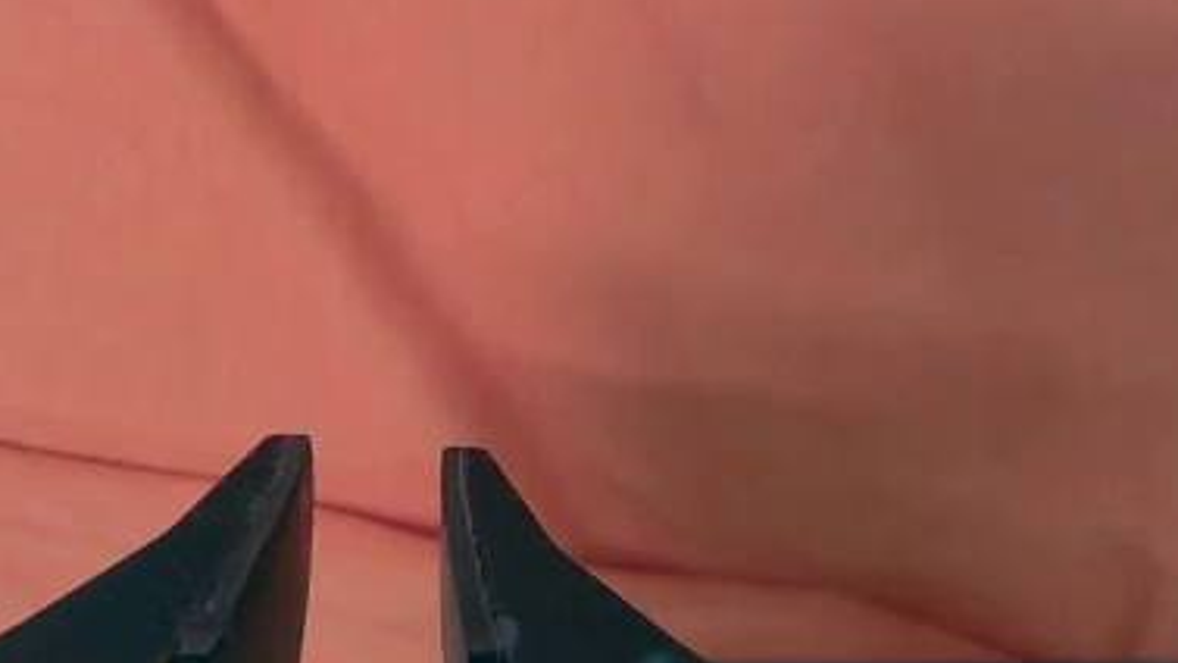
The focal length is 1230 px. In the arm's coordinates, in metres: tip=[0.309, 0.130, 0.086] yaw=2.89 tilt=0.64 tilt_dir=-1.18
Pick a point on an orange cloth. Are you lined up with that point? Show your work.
Orange cloth: pixel (779, 60)
Going straight down, the gripper lands at: (563, 291)
Offset right in the picture ≈ 0.032 m
Offset up in the picture ≈ 0.042 m
Picture right, in the arm's axes = (cos(yaw), sin(yaw)) = (cos(2.89), sin(2.89)) = (-0.969, 0.249)
Picture up, in the arm's axes = (-sin(yaw), cos(yaw)) = (-0.249, -0.969)
Move = offset right · picture right + offset up · picture up = 0.032 · (-0.969, 0.249) + 0.042 · (-0.249, -0.969) = (-0.041, -0.033) m
Goal = tip + move = (0.309, 0.130) + (-0.041, -0.033) = (0.268, 0.097) m
Length of the move = √((-0.041)² + (-0.033)²) = 0.053 m
Lined up (within 0.02 m)? 0.053 ≥ 0.02, so no
